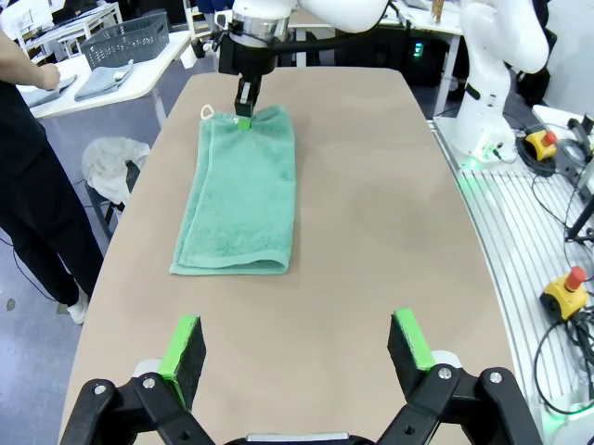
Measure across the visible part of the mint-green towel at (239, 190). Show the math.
Physical span ~ 18.1 cm
Opposite edges: (191, 188), (294, 194)
Span in the image = sqrt((294 - 191)**2 + (194 - 188)**2) = 103 px
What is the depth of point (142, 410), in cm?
8.2
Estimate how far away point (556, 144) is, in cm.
81.7
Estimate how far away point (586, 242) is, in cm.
62.2
